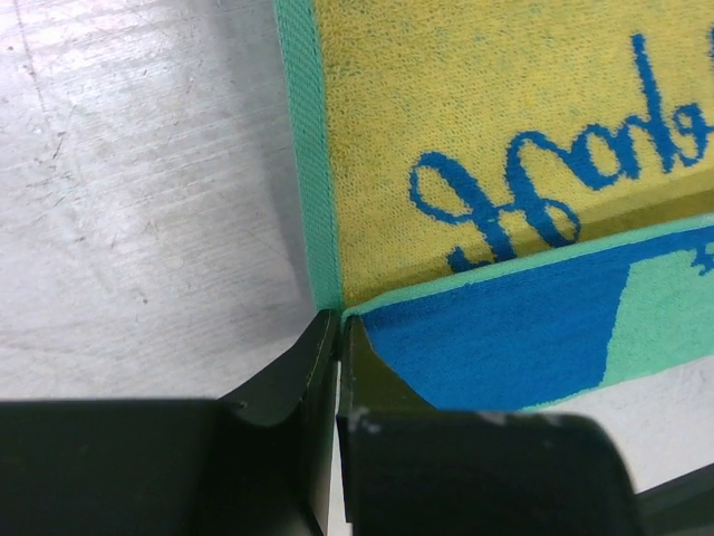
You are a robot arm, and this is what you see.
1. Looking at this photo, what's the depth of the table at (134,202)? Answer in mm. A rough figure will do. Use a full sentence.
The table at (134,202) appears at a camera distance of 126 mm.
2. Looking at this photo, what's the depth of the spot at (694,94)? Answer in mm. A rough figure will do. Use a full sentence.
The spot at (694,94) appears at a camera distance of 150 mm.
3. Looking at this photo, what's the depth of the yellow towel at (502,112)? Answer in mm. A rough figure will do. Use a full sentence.
The yellow towel at (502,112) appears at a camera distance of 138 mm.
4. Looking at this photo, what's the depth of the spot at (92,20)? Answer in mm. A rough figure will do. Use a full sentence.
The spot at (92,20) appears at a camera distance of 104 mm.
